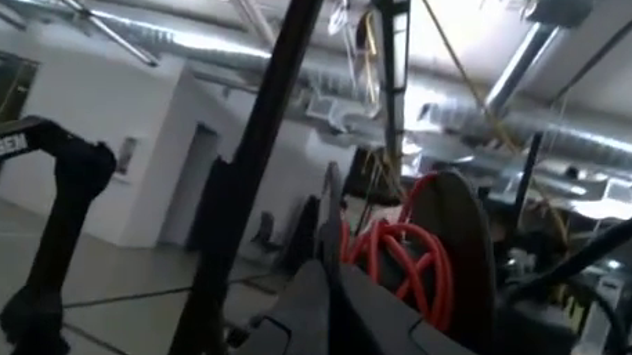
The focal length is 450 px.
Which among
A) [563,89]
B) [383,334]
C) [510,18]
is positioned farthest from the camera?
[563,89]

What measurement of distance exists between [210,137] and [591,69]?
4361 mm

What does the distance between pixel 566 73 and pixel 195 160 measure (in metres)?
4.296

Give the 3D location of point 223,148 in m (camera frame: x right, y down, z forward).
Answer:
(-1.274, -0.391, 6.106)

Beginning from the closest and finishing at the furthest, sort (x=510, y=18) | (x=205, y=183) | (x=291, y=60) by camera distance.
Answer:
1. (x=291, y=60)
2. (x=510, y=18)
3. (x=205, y=183)

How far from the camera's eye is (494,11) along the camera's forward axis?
3.098m

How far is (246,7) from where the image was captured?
12.690 ft

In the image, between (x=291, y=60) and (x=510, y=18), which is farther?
(x=510, y=18)

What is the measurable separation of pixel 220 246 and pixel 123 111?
538.8 cm

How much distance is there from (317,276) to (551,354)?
0.191 m

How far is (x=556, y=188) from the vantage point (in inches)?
190.00

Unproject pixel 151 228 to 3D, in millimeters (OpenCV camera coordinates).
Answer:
(-2079, 646, 5504)

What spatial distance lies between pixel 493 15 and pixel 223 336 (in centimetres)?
315.4

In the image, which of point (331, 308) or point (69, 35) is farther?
point (69, 35)

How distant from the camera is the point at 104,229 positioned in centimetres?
526.1

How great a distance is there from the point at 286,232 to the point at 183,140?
70.18 inches

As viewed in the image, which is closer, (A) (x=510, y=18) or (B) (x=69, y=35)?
(A) (x=510, y=18)

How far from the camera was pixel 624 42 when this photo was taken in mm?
3180

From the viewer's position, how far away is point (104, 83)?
5.405 m

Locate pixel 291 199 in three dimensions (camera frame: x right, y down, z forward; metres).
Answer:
(-0.319, 0.282, 5.583)

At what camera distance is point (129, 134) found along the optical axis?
5370mm

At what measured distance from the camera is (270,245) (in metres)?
5.558

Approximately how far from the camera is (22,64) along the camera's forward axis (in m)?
5.324
